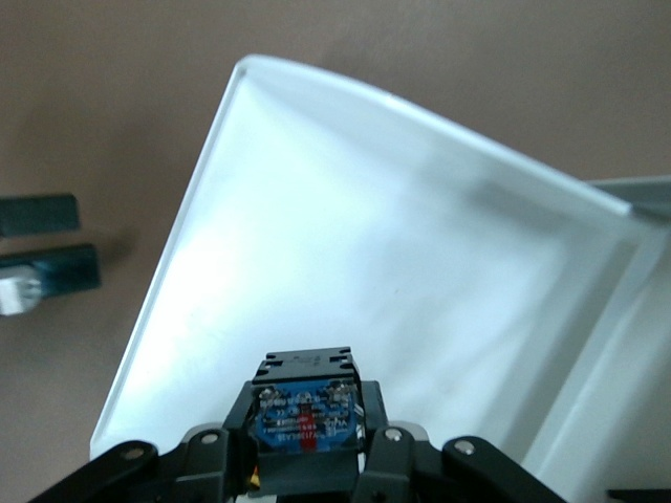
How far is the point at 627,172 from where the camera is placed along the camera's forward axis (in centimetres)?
30.6

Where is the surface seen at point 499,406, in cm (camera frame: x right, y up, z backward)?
(10.4, -9.9, -26.0)

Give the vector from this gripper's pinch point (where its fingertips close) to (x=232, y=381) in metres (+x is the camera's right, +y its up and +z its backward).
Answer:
(-0.057, -0.023, -0.097)

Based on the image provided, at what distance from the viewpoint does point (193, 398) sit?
26.3cm

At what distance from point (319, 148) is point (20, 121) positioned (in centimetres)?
24.3

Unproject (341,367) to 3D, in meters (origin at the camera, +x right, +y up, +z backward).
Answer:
(0.001, -0.040, -0.142)

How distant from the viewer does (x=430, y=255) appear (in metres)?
0.251

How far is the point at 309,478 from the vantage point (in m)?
0.118

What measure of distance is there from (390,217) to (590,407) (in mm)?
167

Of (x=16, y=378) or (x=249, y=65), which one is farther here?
(x=16, y=378)

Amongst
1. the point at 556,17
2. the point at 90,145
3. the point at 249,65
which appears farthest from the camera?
the point at 90,145

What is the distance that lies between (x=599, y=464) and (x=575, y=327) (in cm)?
7.9

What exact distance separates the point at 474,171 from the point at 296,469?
19.7cm

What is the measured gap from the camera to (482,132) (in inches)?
11.92

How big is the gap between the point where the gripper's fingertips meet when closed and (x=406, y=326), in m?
0.108

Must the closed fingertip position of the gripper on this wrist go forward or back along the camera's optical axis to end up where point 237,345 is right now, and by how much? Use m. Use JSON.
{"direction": "forward", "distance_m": 0.094}

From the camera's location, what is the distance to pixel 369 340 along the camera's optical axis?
25.7 centimetres

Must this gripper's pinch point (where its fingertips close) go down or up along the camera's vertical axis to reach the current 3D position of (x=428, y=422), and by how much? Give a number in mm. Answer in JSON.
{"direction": "down", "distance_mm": 50}

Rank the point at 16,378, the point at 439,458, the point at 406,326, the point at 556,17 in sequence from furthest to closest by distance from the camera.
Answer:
the point at 16,378
the point at 556,17
the point at 406,326
the point at 439,458

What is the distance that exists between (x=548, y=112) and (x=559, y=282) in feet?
0.441

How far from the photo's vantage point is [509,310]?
0.252m

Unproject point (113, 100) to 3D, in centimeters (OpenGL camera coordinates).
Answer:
(-16.9, 11.6, -30.3)

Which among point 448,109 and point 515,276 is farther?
point 448,109

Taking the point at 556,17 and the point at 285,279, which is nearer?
the point at 285,279

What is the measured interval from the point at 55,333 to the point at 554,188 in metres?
0.391

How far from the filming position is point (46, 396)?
344mm

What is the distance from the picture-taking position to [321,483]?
11.9 centimetres
